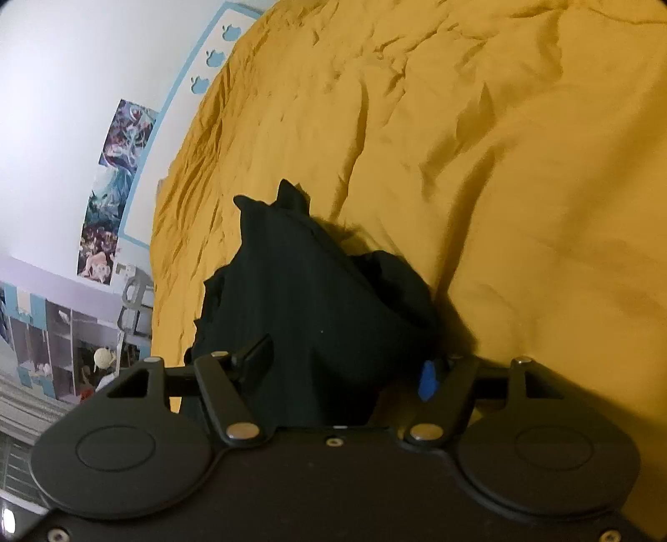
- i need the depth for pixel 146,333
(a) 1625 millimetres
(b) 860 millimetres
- (a)
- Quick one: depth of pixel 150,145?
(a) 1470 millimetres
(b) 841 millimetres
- (a)
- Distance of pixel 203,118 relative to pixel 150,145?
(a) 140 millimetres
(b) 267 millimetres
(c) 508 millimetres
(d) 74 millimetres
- (c)
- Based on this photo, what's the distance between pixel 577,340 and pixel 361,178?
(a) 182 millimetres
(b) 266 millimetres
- (a)
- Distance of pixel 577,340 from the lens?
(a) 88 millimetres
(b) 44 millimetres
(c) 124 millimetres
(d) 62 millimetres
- (a)
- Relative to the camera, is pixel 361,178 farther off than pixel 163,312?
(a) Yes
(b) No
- (b)
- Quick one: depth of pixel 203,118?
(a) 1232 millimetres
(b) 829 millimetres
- (a)
